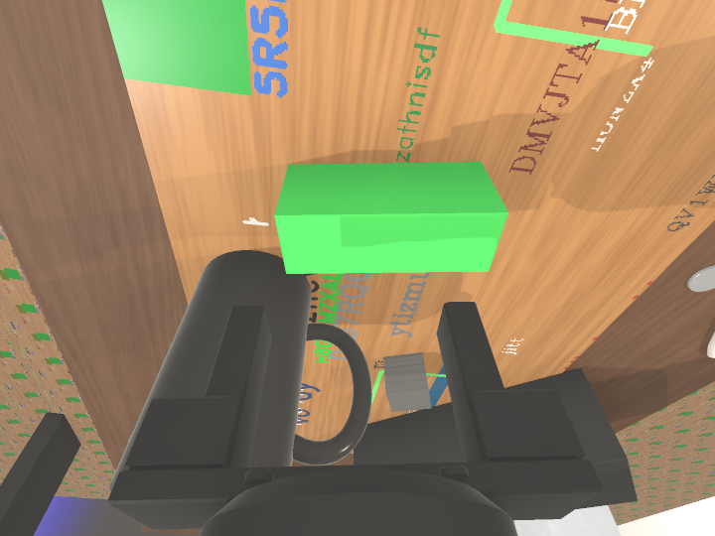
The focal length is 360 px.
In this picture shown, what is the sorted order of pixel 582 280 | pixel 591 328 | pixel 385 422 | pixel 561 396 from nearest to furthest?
1. pixel 582 280
2. pixel 591 328
3. pixel 561 396
4. pixel 385 422

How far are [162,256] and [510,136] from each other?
191 mm

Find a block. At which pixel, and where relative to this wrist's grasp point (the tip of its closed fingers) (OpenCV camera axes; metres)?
[388, 217], offset (0.013, -0.036, 0.022)

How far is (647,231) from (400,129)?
0.148m

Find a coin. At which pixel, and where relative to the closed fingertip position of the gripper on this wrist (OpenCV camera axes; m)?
(702, 280), offset (0.209, -0.009, 0.104)

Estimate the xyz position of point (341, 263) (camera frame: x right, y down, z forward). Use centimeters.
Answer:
(-0.7, -0.2, 15.2)

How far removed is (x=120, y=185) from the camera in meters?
0.174

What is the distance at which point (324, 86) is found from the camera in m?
0.143

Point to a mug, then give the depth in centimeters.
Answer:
[284, 363], 16.7 centimeters

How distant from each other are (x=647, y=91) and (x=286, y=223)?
0.504 feet

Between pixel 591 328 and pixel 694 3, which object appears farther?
pixel 591 328

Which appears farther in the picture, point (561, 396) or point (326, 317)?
point (561, 396)

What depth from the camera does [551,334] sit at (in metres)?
0.257

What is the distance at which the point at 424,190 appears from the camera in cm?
14.8

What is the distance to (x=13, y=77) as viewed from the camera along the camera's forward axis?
5.57 inches

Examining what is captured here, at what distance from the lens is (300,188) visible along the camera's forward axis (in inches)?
5.91

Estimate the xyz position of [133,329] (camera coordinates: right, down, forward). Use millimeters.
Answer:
(-156, 42, 252)

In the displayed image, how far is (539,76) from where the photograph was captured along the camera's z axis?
0.141m

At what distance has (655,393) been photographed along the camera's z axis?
320 millimetres

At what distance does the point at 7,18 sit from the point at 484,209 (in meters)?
0.184
